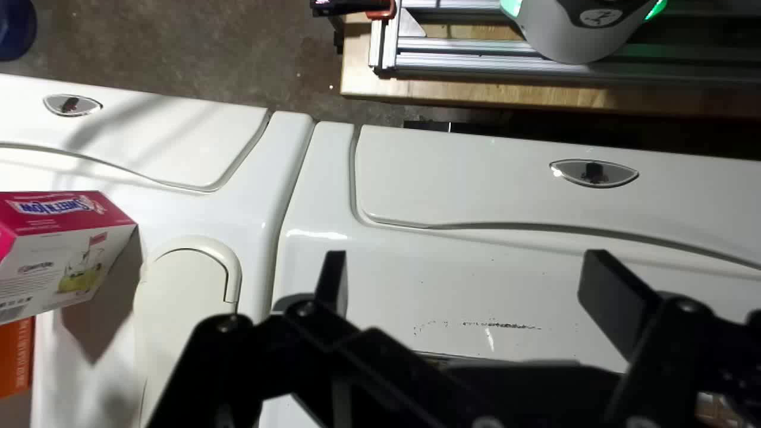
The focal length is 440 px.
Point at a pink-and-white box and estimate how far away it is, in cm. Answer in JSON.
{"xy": [59, 253], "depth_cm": 45.6}
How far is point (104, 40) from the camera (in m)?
1.615
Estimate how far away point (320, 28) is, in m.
1.462
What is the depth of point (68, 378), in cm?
57.1
